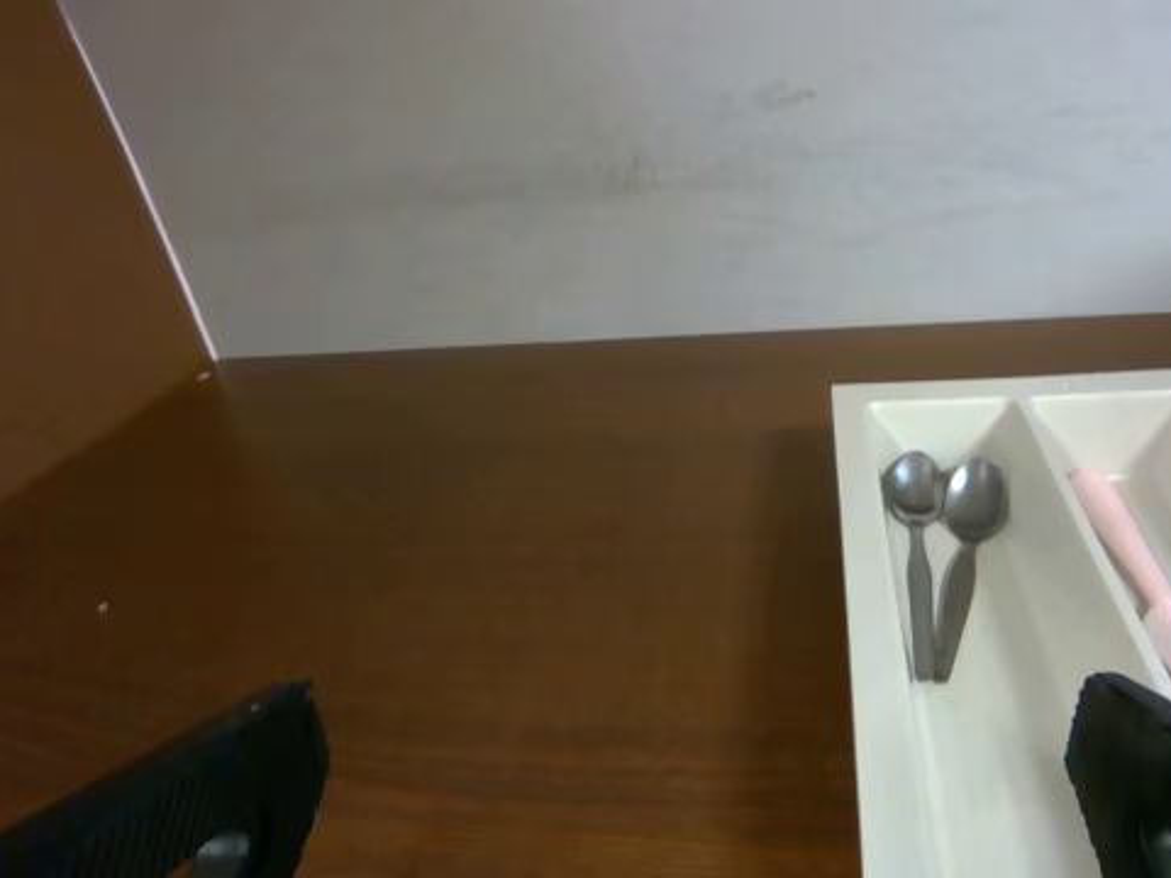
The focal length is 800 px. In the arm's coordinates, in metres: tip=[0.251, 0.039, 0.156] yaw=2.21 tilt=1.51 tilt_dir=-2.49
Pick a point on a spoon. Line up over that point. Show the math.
Spoon: at (974, 488)
Where the gripper would land: below the image
Gap right in the image ≈ 0.118 m
Gap up in the image ≈ 0.263 m
Image right, in the arm's axes = (cos(yaw), sin(yaw)) = (cos(2.21), sin(2.21)) = (-0.597, 0.803)
Image up, in the arm's axes = (-sin(yaw), cos(yaw)) = (-0.803, -0.597)
Move = gap right × image right + gap up × image up = 0.118 × (-0.597, 0.803) + 0.263 × (-0.803, -0.597) = (-0.282, -0.062) m
New position = tip + move = (0.251, 0.039) + (-0.282, -0.062) = (-0.031, -0.023) m
Length of the move = √((-0.282)² + (-0.062)²) = 0.289 m
Lined up to begin with (within 0.02 m)? 0.289 ≥ 0.02, so no
